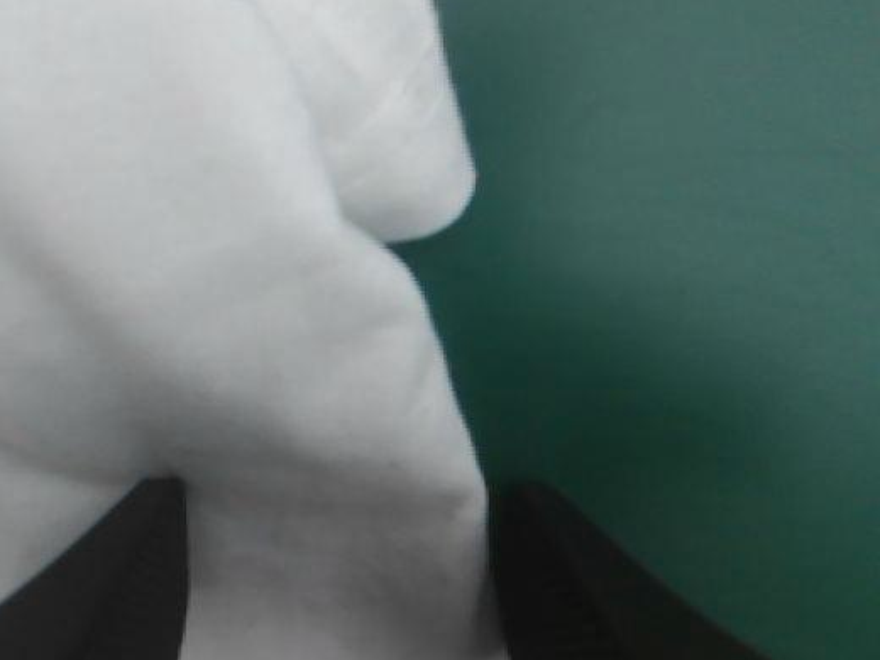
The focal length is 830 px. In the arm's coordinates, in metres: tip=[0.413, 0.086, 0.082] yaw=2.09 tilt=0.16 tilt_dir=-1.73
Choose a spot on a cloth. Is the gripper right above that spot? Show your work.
Cloth: at (104, 188)
Going straight down, the gripper lands at: (346, 540)
Gap right in the picture ≈ -0.032 m
Gap up in the picture ≈ 0.051 m
Picture right, in the arm's axes = (cos(yaw), sin(yaw)) = (cos(2.09), sin(2.09)) = (-0.496, 0.868)
Picture up, in the arm's axes = (-sin(yaw), cos(yaw)) = (-0.868, -0.496)
Move = gap right × picture right + gap up × picture up = -0.032 × (-0.496, 0.868) + 0.051 × (-0.868, -0.496) = (-0.028, -0.053) m
New position = tip + move = (0.413, 0.086) + (-0.028, -0.053) = (0.385, 0.033) m
Distance to move = √((-0.028)² + (-0.053)²) = 0.060 m
Lined up (within 0.02 m)? 0.060 ≥ 0.02, so no
